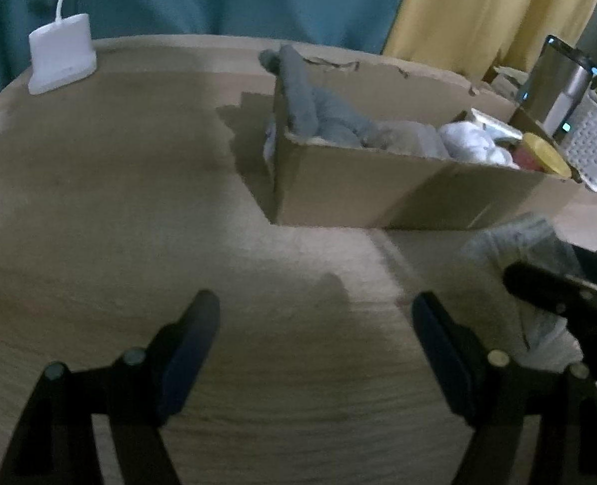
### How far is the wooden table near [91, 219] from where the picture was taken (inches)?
6.6 inches or so.

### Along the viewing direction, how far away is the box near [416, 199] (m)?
Somewhere near 0.172 meters.

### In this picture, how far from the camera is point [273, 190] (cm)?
Roughly 20.4 centimeters from the viewpoint.

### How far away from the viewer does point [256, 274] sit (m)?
The depth is 0.167 meters.

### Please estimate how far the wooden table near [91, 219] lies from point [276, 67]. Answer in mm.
I'd say 151 millimeters.

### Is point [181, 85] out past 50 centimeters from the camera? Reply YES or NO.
NO

